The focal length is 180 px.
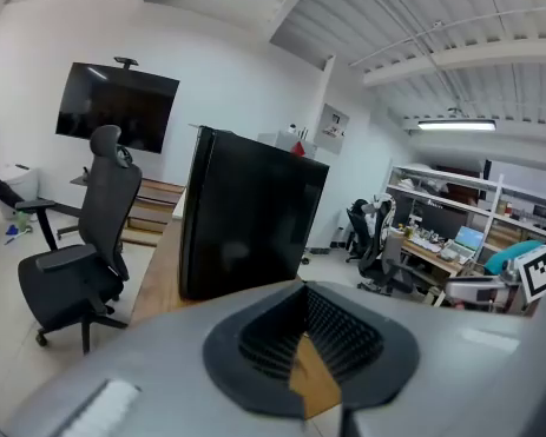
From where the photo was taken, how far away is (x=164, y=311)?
0.44 metres

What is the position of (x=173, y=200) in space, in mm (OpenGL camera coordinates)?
(-1086, 173, -1852)

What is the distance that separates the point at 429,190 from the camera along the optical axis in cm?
298.5

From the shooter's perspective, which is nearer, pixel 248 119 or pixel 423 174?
pixel 248 119

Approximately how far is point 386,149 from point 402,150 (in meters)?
0.66

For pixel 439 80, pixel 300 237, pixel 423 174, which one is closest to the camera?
pixel 300 237

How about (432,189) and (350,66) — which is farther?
(432,189)

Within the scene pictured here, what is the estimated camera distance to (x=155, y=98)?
1.29 meters

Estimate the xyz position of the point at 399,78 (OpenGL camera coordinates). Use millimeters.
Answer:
(1582, 1788, -1504)

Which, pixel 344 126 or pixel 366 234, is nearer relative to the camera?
pixel 344 126

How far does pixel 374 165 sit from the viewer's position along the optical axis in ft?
8.96

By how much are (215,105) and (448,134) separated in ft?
13.35

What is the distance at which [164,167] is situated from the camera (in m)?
1.82

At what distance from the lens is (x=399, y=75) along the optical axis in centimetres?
146.0

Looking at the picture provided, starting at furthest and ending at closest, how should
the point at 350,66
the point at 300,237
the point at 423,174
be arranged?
the point at 423,174 → the point at 350,66 → the point at 300,237

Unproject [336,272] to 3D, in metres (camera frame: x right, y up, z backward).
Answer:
(0.852, -0.761, -2.310)

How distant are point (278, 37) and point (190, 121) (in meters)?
1.58

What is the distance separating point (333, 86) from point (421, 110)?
73.78 inches

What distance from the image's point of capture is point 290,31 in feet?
5.06

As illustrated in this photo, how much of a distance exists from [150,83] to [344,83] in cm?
239.4

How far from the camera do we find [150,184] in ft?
5.71

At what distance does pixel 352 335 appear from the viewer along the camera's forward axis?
7.1 cm

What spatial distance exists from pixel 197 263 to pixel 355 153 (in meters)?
2.67
